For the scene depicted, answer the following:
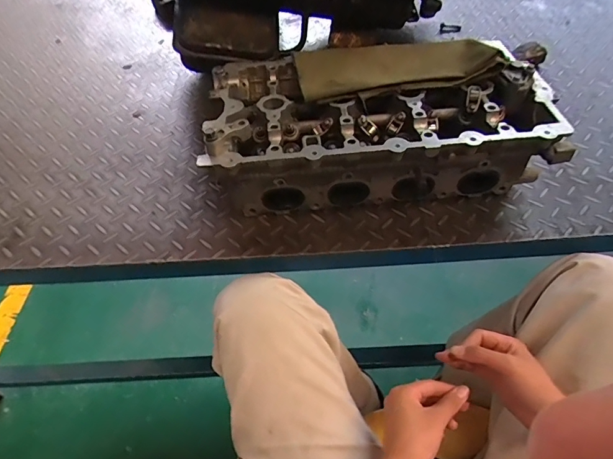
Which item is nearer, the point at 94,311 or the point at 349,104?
the point at 349,104

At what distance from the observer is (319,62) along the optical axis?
0.605 metres

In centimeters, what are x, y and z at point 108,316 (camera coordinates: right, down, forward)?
(-62.9, 27.7, 125.6)

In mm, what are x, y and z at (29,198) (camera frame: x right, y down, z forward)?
(-439, -50, 627)

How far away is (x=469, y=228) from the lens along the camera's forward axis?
55.5cm

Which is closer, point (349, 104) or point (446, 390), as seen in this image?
point (446, 390)

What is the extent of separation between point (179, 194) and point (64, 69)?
0.529 m

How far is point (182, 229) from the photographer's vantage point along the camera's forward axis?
580 millimetres

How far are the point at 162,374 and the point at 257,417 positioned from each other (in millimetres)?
528

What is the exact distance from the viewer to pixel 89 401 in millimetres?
1097

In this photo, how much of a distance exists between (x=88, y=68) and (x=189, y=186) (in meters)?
0.494

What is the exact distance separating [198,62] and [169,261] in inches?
17.57

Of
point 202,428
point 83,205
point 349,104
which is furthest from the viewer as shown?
point 202,428

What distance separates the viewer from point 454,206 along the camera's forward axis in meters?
0.581

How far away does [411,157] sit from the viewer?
0.487 metres

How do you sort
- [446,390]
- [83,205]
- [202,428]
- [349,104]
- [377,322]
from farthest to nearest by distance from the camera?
[377,322]
[202,428]
[83,205]
[349,104]
[446,390]

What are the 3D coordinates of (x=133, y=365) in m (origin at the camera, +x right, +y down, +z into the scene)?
(-0.383, 0.302, 0.877)

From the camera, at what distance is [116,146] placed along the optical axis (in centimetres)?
70.5

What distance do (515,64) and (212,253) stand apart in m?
0.497

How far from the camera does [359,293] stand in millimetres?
1213

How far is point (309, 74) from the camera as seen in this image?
584 mm

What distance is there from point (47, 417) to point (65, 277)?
0.778 m

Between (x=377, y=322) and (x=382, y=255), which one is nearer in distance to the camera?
(x=382, y=255)
